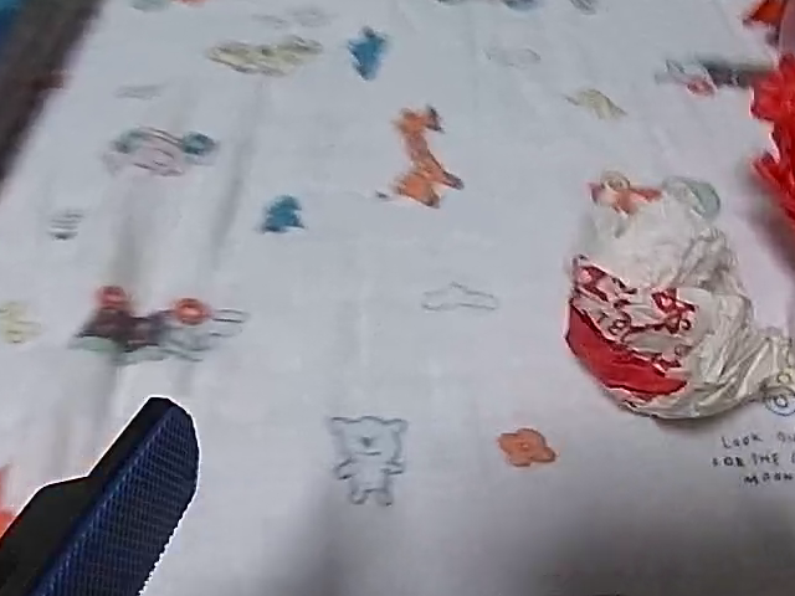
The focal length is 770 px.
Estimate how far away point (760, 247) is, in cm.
24.5
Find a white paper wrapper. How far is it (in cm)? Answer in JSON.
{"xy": [662, 317], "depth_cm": 17.2}
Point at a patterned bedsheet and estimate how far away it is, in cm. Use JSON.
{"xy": [290, 199], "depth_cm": 25.7}
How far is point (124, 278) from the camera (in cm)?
22.8
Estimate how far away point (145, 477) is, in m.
0.092
